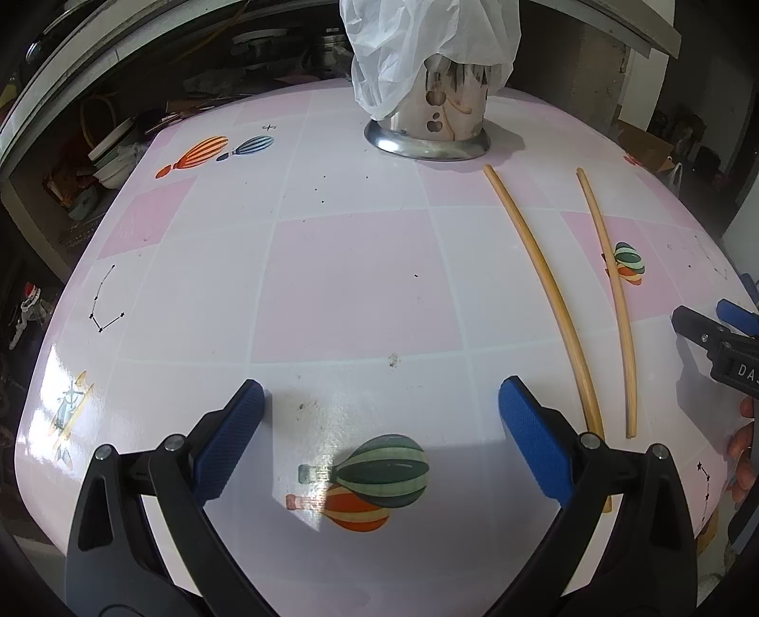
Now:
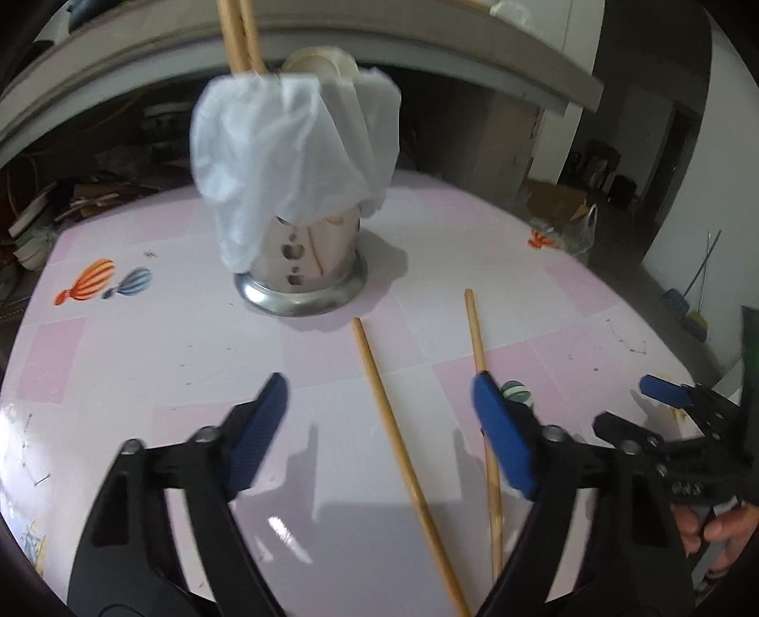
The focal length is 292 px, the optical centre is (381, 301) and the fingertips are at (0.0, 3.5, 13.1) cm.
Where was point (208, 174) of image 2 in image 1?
[360, 30]
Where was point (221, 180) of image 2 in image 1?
[377, 31]
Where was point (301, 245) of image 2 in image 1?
[444, 93]
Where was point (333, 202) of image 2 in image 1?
[480, 52]
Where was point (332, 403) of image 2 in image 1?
[475, 219]
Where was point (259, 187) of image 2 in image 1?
[419, 30]
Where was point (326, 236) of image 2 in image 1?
[468, 89]
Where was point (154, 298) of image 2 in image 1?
[277, 153]
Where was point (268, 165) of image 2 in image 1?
[431, 12]
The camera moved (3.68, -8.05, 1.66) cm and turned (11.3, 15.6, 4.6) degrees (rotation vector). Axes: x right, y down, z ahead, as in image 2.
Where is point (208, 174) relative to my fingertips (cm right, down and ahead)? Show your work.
Match in image 1: (360, 30)
Lens distortion: too large to triangulate
Depth by eye: about 14.5 cm
Right of the camera: about -10.7 cm
Down from the camera: about -7.9 cm
From the fingertips = (right, down, depth) - fingertips = (-10.7, -7.9, 14.5) - (0.0, 3.5, 13.1) = (-10.7, -11.4, 1.4) cm
If I closed now, would that point be between the fingertips? no
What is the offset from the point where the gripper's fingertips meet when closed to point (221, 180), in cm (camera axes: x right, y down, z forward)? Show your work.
Match in image 1: (377, 31)
Lens distortion: too large to triangulate
Depth by eye: about 14.0 cm
Right of the camera: about -9.3 cm
Down from the camera: about -7.0 cm
From the fingertips = (right, down, depth) - fingertips = (-9.3, -7.0, 14.0) - (0.0, 3.5, 13.1) = (-9.3, -10.5, 0.9) cm
If I closed now, would that point be between the fingertips? no
